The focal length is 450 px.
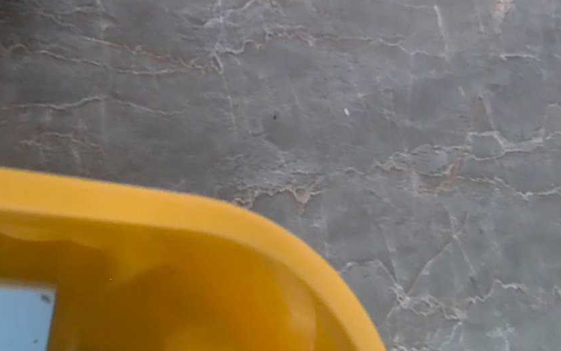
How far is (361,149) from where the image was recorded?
0.571 ft

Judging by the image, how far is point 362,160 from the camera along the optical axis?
173mm

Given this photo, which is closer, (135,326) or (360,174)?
(135,326)

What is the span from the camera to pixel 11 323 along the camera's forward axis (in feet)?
0.311

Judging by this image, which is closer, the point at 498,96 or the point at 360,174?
the point at 360,174

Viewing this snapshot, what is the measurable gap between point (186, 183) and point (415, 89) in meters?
0.102

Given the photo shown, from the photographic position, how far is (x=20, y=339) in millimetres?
95

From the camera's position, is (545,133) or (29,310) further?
(545,133)

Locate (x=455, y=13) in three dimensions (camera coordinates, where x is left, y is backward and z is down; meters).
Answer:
(-0.075, -0.202, -0.066)

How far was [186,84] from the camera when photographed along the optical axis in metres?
0.147

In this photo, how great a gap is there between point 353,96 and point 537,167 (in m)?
0.097

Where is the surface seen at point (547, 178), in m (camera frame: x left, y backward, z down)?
(-0.119, -0.215, 0.001)

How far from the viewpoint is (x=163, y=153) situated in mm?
141

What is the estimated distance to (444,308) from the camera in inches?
7.19

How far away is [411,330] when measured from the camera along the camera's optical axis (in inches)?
6.89

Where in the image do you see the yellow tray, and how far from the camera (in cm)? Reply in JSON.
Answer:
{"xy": [240, 219], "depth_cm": 8.1}

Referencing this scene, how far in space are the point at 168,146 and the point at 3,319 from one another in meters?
0.066

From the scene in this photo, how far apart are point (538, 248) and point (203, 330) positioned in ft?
0.501
